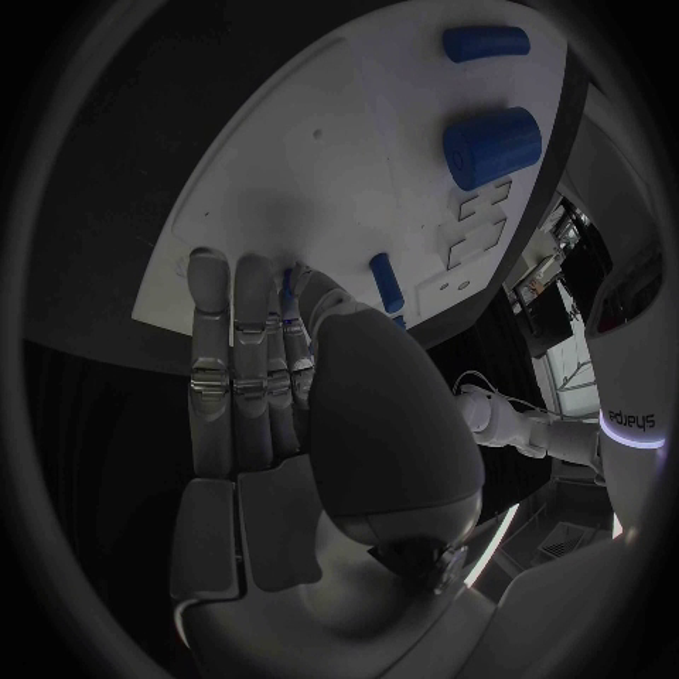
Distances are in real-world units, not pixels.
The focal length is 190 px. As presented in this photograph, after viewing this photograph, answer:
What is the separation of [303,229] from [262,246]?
0.03m

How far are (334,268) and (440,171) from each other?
0.317 feet

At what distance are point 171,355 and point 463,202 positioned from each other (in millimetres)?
335

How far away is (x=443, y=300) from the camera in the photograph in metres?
0.29

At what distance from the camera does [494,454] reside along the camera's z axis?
945 millimetres

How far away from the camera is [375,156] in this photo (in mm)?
77

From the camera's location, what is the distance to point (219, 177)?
6.2 cm

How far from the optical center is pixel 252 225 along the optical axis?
0.09 metres

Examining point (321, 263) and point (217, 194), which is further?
point (321, 263)

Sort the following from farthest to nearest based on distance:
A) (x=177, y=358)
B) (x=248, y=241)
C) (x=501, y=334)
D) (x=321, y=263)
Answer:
1. (x=501, y=334)
2. (x=177, y=358)
3. (x=321, y=263)
4. (x=248, y=241)

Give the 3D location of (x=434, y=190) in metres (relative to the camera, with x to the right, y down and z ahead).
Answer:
(0.074, -0.087, 0.113)

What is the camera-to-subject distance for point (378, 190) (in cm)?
9.5

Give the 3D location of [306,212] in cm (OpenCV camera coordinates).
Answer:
(-1.5, -5.5, 9.4)

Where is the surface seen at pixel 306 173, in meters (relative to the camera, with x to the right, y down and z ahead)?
(-0.013, -0.062, 0.076)

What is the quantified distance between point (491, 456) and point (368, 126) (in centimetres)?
157.2

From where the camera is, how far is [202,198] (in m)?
0.07

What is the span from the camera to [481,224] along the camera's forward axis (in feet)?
0.43

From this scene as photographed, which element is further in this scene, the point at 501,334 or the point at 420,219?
the point at 501,334

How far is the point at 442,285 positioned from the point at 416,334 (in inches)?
8.29

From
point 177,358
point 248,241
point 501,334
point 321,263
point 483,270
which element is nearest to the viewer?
point 248,241

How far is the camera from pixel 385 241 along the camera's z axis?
0.430 ft

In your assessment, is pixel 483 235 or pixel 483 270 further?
pixel 483 270
